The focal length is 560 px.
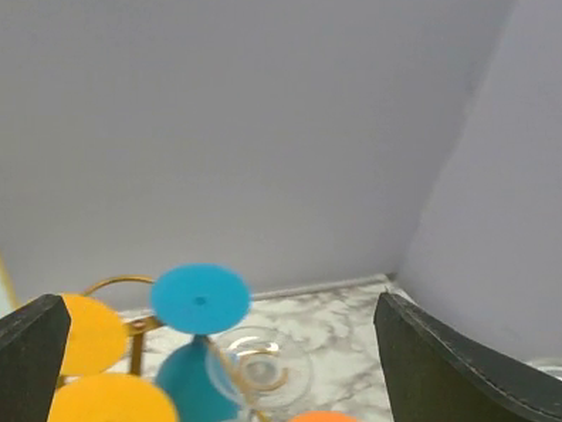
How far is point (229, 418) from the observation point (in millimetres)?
447

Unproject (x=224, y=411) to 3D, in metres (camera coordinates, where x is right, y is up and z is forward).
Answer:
(-0.046, -0.163, 0.445)

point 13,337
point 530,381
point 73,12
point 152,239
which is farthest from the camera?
point 152,239

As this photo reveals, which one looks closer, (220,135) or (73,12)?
(73,12)

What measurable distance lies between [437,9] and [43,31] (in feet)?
1.797

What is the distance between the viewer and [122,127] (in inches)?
27.47

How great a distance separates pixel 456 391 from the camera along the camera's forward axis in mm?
95

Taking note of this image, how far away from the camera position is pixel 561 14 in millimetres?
828

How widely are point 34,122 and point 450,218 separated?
0.732m

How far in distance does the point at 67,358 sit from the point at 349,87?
0.617 meters

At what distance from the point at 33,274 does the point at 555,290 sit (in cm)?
77.5

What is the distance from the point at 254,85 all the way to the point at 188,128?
0.107 metres

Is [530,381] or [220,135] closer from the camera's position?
[530,381]

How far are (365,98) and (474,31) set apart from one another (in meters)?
0.205

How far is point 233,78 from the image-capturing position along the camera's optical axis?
735 millimetres

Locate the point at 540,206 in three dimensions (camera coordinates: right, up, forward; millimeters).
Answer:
(400, 6, 882)

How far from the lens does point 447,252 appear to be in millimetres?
1050

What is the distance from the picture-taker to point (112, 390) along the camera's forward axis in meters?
0.323

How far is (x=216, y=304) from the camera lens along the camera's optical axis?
1.331 feet

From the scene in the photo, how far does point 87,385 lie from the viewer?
32.1cm

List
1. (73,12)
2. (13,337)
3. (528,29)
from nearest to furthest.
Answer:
(13,337) → (73,12) → (528,29)

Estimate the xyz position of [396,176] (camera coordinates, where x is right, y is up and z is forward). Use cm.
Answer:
(20.3, 5.9, 100.0)

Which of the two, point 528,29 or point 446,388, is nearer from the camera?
point 446,388
